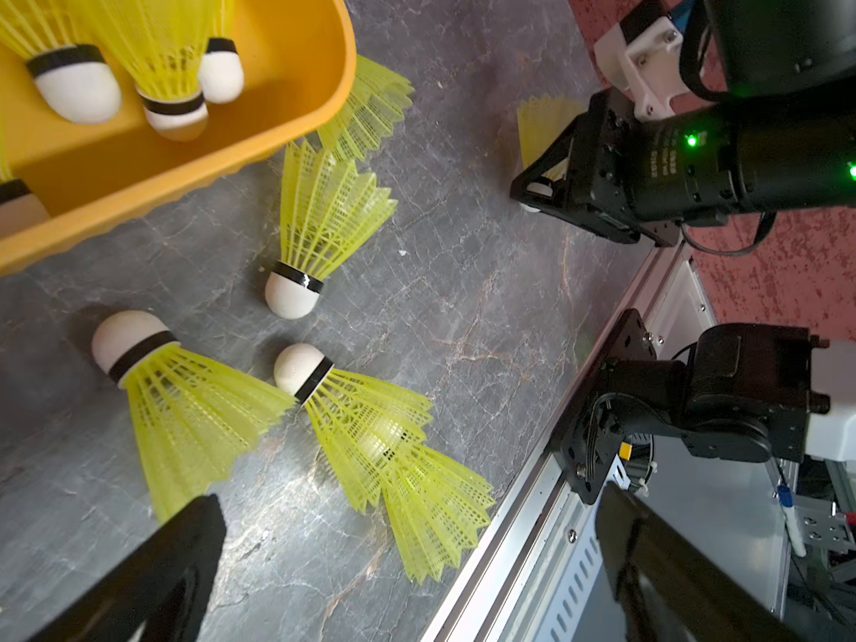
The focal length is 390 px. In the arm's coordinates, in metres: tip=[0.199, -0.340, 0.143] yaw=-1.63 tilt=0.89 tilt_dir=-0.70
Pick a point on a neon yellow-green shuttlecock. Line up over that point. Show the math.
Neon yellow-green shuttlecock: at (437, 497)
Going straight down, the gripper lands at: (256, 442)
Gap right in the image: about 0.084 m
Gap up in the image: about -0.028 m
Image right, in the arm's axes = (cos(yaw), sin(yaw)) = (cos(-1.63), sin(-1.63)) = (-0.059, -0.998)
Image up, in the arm's axes = (-sin(yaw), cos(yaw)) = (0.998, -0.059)
Move = gap right * image right + gap up * image up = 0.084 * (-0.059, -0.998) + (-0.028) * (0.998, -0.059) = (-0.033, -0.082) m
New position = tip + move = (0.199, -0.340) + (-0.033, -0.082) = (0.166, -0.422) m
Distance to move = sqrt((-0.033)^2 + (-0.082)^2) = 0.088 m
Lined up already (within 0.02 m)? 0.088 >= 0.02, so no
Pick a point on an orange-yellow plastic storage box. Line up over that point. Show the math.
Orange-yellow plastic storage box: at (99, 172)
Going straight down, the gripper lands at: (256, 442)
Gap right in the image: about -0.077 m
Gap up in the image: about 0.114 m
Image right, in the arm's axes = (cos(yaw), sin(yaw)) = (cos(-1.63), sin(-1.63)) = (-0.059, -0.998)
Image up, in the arm's axes = (-sin(yaw), cos(yaw)) = (0.998, -0.059)
Move = gap right * image right + gap up * image up = -0.077 * (-0.059, -0.998) + 0.114 * (0.998, -0.059) = (0.118, 0.070) m
New position = tip + move = (0.199, -0.340) + (0.118, 0.070) = (0.317, -0.270) m
Distance to move = sqrt(0.118^2 + 0.070^2) = 0.137 m
Lined up already (within 0.02 m)? 0.137 >= 0.02, so no
